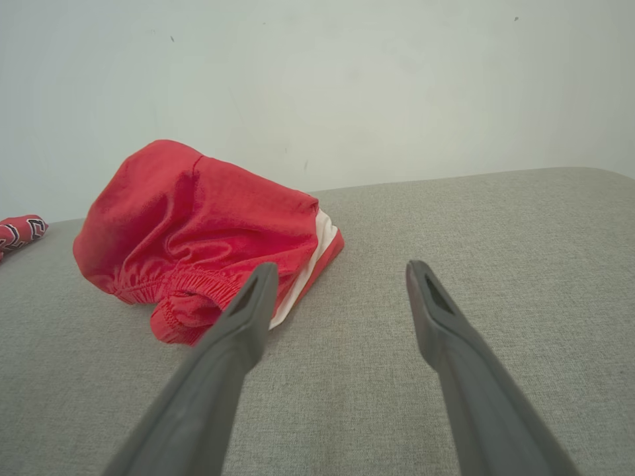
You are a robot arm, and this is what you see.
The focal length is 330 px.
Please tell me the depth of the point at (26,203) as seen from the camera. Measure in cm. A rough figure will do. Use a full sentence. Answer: From where the picture was taken, the point at (26,203) is about 82 cm away.
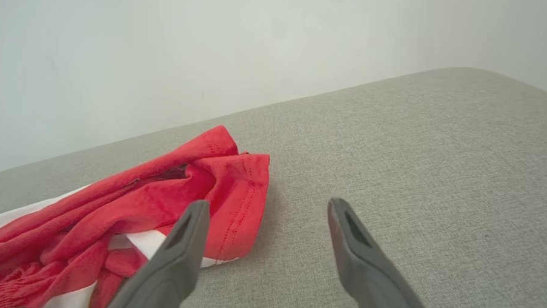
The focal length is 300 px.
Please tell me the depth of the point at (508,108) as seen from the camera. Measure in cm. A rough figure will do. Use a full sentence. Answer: From where the picture was taken, the point at (508,108) is about 32 cm away.
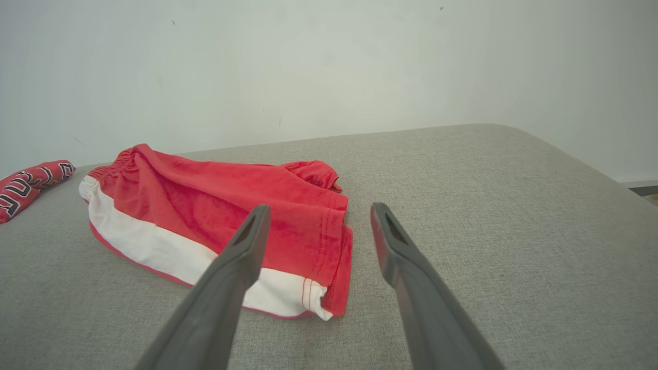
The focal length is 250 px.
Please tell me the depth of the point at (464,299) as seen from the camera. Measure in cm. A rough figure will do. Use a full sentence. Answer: From where the picture was taken, the point at (464,299) is about 19 cm away.
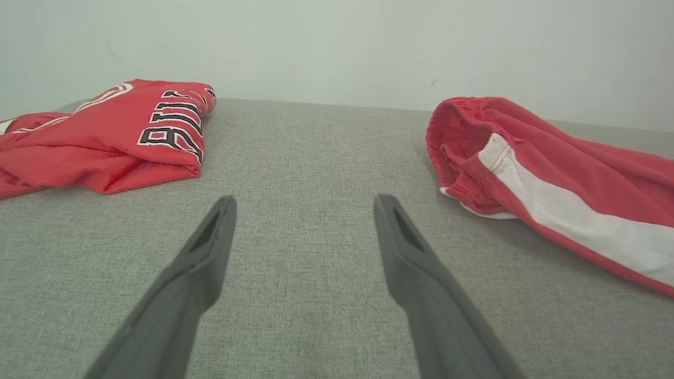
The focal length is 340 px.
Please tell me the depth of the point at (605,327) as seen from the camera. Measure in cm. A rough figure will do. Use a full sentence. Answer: From where the picture was taken, the point at (605,327) is about 22 cm away.
